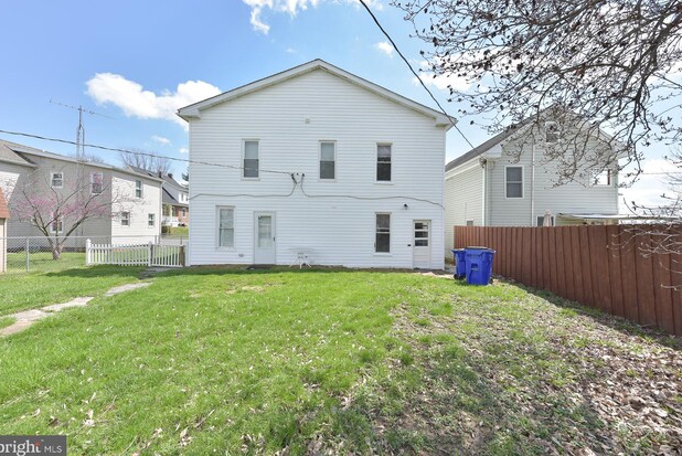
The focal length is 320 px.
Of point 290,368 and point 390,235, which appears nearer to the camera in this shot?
point 290,368

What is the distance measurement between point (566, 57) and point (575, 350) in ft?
12.6

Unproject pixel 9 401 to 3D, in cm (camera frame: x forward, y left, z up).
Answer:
(309, 319, -167)

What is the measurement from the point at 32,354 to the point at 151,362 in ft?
5.31

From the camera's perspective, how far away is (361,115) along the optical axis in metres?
12.1

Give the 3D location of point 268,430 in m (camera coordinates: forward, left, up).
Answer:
(2.61, 0.59, -1.65)

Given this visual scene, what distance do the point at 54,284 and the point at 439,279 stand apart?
34.8 feet

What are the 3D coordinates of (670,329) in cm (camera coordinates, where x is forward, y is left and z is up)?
(492, -516, -159)

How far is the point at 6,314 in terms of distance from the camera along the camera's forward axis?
5925 mm

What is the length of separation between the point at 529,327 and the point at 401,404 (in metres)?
3.24

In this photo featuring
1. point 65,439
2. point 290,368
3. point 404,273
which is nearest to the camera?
point 65,439

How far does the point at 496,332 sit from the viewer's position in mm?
4758

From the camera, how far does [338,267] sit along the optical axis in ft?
38.8

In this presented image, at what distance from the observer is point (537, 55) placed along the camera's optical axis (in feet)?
13.4

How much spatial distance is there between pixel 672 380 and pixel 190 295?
784 centimetres

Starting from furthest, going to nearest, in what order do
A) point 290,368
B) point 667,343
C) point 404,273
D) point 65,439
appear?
point 404,273 → point 667,343 → point 290,368 → point 65,439

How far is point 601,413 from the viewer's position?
2.86 metres

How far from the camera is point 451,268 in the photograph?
12376 mm

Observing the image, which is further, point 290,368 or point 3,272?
point 3,272

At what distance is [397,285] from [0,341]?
7.23 metres

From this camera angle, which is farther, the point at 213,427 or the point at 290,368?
the point at 290,368

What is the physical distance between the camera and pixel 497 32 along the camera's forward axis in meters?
3.80

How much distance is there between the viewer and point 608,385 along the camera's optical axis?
3319 millimetres
